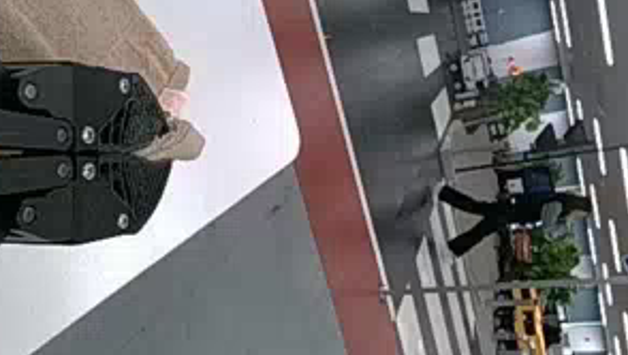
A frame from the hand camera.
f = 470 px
Based on this photo, what's the distance between pixel (255,227) and pixel (319,86), in meters? Number only.
=> 1.26
Find the depth of pixel (255,227). In meters, please. Number only.
=> 2.07
How far is pixel (445,150) from me, looking through this camera, in meters? Number only.
=> 6.64
Range to pixel (242,227), in meters? Number only.
=> 1.99
